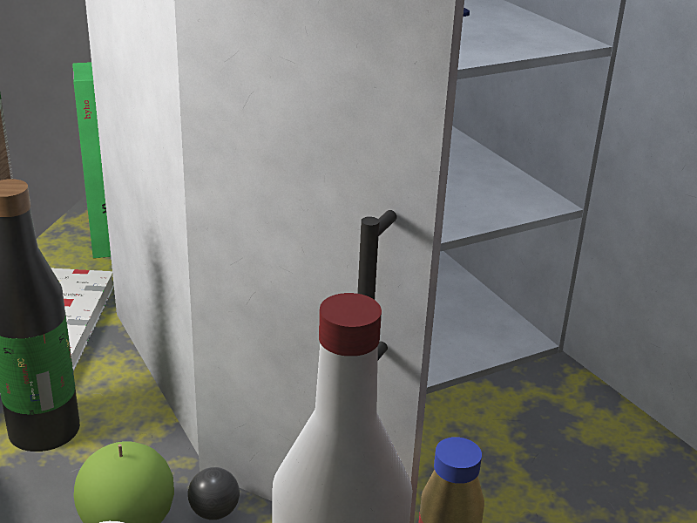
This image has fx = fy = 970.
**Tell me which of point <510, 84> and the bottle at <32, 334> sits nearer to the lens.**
The bottle at <32, 334>

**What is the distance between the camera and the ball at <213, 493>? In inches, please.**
28.7 inches

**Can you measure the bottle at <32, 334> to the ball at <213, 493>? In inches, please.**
7.4 inches

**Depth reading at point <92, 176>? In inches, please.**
41.0 inches

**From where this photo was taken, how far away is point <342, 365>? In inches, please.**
18.4 inches

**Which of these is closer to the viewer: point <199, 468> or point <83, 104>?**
Point <199, 468>

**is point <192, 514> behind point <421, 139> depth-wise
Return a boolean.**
True

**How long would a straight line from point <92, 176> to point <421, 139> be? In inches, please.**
22.7 inches

